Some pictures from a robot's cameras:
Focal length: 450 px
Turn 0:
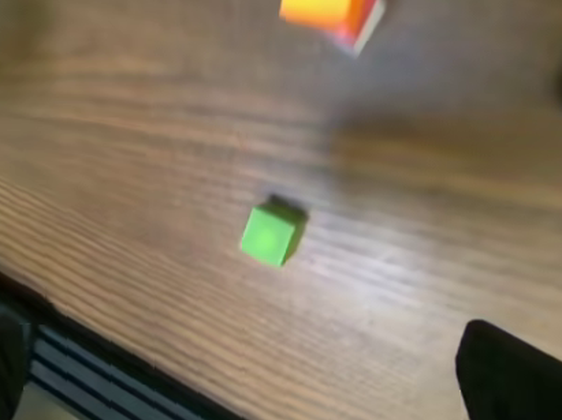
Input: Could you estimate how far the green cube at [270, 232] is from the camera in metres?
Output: 0.243m
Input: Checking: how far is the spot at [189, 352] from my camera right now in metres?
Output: 0.304m
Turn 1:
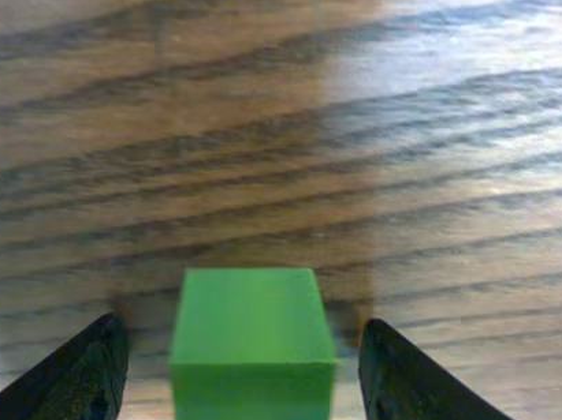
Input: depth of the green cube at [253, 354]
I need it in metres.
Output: 0.070m
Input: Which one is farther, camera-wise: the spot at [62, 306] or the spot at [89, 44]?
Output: The spot at [62, 306]
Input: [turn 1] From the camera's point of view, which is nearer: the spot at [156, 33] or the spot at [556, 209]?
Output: The spot at [156, 33]
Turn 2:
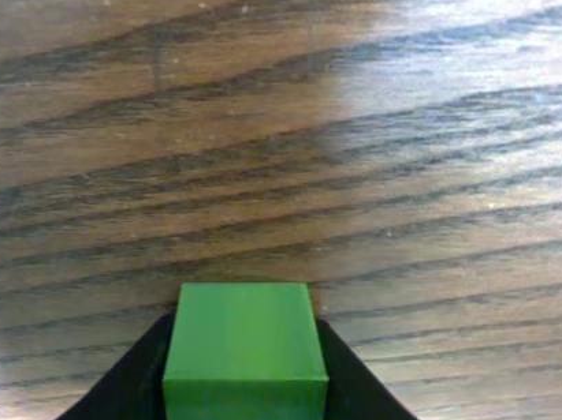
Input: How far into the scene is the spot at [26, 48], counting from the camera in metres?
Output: 0.070m
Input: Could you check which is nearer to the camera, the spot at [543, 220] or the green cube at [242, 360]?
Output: The green cube at [242, 360]
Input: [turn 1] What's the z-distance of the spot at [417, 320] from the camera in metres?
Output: 0.102m
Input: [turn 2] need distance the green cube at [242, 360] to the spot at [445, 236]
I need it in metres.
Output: 0.048m
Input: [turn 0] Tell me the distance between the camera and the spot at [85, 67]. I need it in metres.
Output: 0.289m
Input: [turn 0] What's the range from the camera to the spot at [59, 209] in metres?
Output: 0.316m
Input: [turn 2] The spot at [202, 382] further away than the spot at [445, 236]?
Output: No
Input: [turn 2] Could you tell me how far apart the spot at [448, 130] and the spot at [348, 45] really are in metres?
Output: 0.024m
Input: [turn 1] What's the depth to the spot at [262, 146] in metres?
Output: 0.081m
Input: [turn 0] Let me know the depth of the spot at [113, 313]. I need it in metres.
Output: 0.319m
